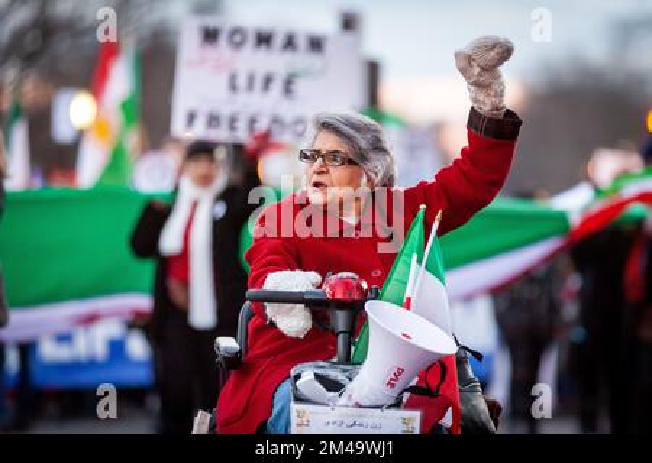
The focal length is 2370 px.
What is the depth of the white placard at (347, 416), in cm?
696.8
